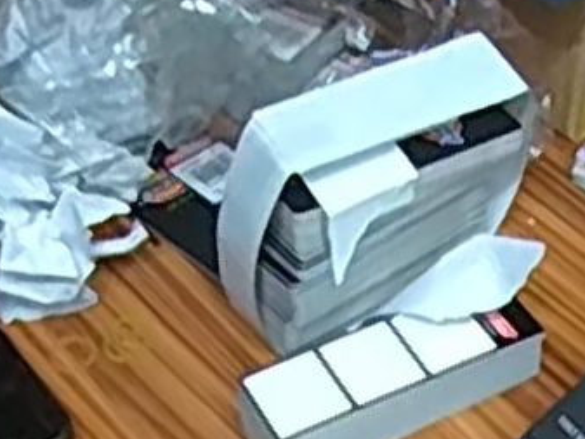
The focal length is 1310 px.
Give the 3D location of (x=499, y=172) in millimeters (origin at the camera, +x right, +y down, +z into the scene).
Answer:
(90, -21, 573)

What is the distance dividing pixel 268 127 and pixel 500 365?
133 millimetres

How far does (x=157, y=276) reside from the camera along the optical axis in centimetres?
60.4

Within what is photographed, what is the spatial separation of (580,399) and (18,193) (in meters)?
0.257

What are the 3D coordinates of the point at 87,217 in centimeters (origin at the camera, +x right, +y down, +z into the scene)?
(-8.8, 0.0, 57.8)

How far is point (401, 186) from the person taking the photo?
53.2 cm

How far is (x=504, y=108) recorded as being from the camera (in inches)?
21.52

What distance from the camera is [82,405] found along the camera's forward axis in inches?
21.78

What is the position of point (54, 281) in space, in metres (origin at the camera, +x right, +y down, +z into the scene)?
(-0.098, 0.026, 0.556)

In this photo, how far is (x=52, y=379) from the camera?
557 millimetres

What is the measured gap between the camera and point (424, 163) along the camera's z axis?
0.539 meters

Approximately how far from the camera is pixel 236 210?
0.531 metres

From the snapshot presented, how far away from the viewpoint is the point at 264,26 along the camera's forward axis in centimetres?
65.9

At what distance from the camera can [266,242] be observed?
20.60 inches
